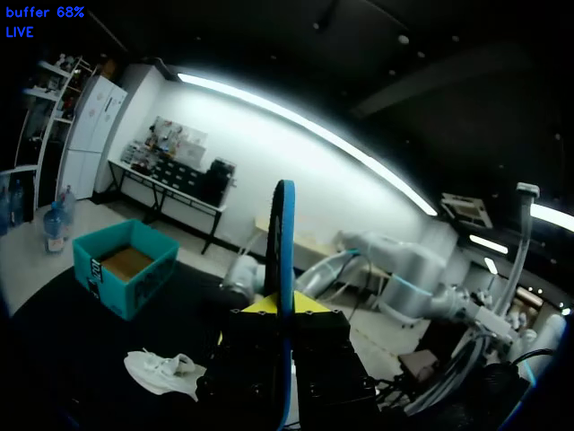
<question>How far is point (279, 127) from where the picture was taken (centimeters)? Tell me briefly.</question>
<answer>298 cm.</answer>
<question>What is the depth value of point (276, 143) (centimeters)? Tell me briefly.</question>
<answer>Maybe 302 cm.</answer>
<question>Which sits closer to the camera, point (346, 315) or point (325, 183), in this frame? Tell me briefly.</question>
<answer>It looks like point (346, 315) is nearer.</answer>
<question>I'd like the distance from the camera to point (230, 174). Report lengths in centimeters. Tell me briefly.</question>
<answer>259 cm or so.</answer>
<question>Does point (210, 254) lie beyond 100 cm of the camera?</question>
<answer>yes</answer>
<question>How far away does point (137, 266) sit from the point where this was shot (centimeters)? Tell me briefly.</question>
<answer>Approximately 60 cm.</answer>
